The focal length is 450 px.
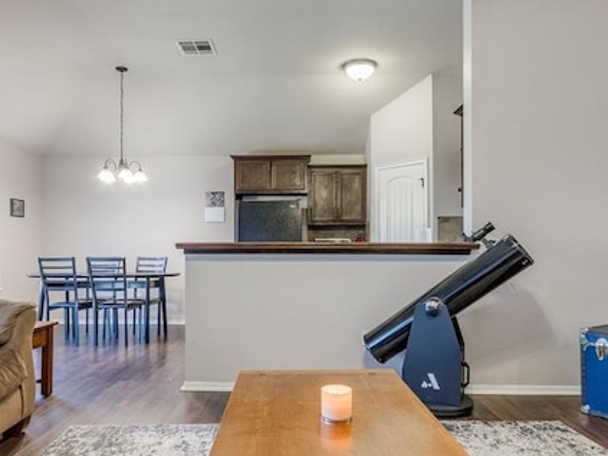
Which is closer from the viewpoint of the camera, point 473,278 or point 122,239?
point 473,278

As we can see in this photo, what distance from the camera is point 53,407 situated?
2812 millimetres

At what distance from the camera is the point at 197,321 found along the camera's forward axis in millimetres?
3247

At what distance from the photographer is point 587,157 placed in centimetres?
326

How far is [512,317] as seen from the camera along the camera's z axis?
323 cm

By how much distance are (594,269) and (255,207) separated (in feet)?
13.4

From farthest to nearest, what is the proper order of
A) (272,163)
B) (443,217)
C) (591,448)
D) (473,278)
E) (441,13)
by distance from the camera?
(272,163) → (443,217) → (441,13) → (473,278) → (591,448)

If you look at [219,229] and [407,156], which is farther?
[219,229]

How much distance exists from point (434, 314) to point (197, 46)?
325cm

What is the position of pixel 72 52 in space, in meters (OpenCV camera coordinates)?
(-2.21, -1.67, 4.32)

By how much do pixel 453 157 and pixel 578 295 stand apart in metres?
2.22

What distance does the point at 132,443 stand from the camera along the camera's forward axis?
2.25m

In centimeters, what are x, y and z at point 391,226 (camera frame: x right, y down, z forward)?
(105, -1, 550)

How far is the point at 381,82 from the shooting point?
17.1 feet

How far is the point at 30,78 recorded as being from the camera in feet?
15.3

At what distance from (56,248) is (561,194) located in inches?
248

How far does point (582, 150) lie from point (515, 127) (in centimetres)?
49

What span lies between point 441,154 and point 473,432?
3.23m

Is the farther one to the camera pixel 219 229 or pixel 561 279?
pixel 219 229

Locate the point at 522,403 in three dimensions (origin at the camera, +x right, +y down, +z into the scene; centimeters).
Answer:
(143, 115, 300)

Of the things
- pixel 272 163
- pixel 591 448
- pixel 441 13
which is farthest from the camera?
pixel 272 163

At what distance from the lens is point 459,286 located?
283 cm

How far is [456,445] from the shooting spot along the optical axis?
4.12 feet
